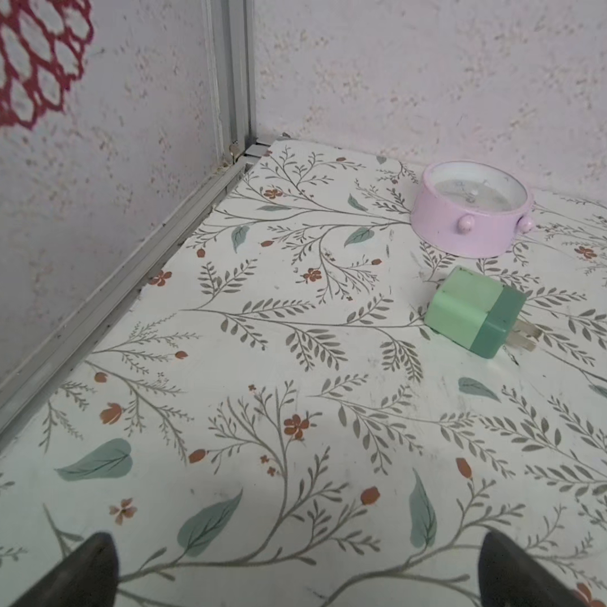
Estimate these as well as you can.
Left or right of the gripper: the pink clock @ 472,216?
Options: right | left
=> right
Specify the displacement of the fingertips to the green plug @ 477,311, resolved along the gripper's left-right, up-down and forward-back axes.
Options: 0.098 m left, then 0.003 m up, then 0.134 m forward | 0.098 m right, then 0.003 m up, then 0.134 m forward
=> 0.098 m right, then 0.003 m up, then 0.134 m forward
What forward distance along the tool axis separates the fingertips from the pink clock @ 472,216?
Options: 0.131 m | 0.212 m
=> 0.212 m
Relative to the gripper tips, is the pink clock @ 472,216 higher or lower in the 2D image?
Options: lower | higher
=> higher
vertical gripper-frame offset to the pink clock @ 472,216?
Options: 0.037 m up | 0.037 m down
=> 0.037 m up
